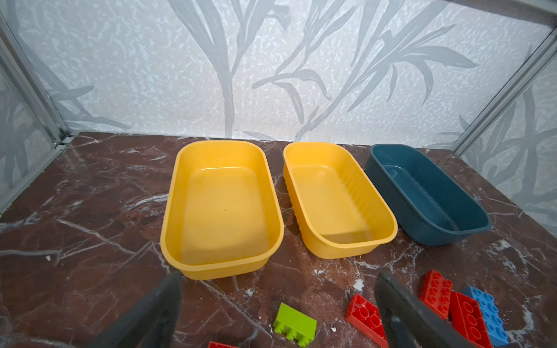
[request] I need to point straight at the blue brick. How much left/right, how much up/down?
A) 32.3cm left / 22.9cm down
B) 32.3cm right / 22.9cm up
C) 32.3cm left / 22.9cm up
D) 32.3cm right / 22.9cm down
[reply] D
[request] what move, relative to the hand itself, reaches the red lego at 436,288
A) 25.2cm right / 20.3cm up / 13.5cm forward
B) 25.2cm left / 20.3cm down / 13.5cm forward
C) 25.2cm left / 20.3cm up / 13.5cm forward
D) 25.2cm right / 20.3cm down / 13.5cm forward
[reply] D
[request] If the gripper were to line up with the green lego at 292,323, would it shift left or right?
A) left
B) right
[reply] B
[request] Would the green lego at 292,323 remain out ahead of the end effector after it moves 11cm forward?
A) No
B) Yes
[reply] A
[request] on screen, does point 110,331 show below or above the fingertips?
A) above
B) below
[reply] B
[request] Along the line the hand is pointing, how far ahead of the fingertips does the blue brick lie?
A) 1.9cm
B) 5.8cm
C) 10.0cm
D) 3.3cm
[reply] C
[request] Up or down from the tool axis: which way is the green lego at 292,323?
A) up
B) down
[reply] B
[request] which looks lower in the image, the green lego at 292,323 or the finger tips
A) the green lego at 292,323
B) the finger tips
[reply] A
